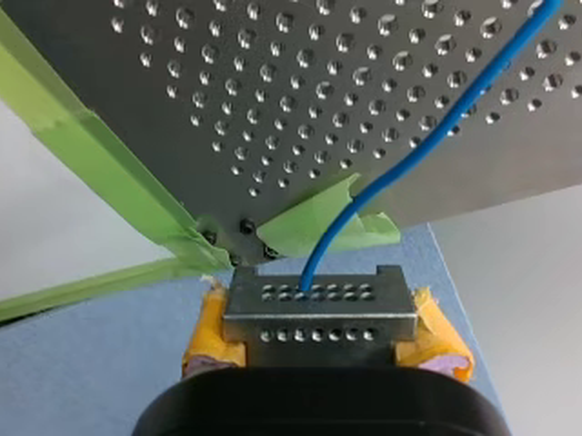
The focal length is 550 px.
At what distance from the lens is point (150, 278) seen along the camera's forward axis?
0.43m

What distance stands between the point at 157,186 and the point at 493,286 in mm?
322

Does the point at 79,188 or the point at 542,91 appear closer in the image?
the point at 542,91

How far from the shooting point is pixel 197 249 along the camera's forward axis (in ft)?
1.27

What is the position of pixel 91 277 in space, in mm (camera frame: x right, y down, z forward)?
(-155, 46, 433)

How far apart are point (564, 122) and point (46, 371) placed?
1.567 feet

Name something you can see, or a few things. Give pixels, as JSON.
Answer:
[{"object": "perforated metal end block", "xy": [321, 309]}, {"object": "blue cable", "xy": [417, 157]}]

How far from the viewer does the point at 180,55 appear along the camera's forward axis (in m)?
0.27

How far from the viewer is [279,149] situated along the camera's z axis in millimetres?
308

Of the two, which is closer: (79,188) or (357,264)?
(79,188)

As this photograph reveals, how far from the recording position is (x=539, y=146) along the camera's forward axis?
0.29 metres

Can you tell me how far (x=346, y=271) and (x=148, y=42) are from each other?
21.4cm

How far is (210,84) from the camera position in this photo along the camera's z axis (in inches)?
10.95

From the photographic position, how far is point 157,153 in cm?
31.8

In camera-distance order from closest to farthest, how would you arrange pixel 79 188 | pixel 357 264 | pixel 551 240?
pixel 79 188 → pixel 357 264 → pixel 551 240

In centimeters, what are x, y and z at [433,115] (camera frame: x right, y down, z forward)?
(7.3, -5.3, 28.1)

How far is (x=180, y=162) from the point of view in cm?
32.2

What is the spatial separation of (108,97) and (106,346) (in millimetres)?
279
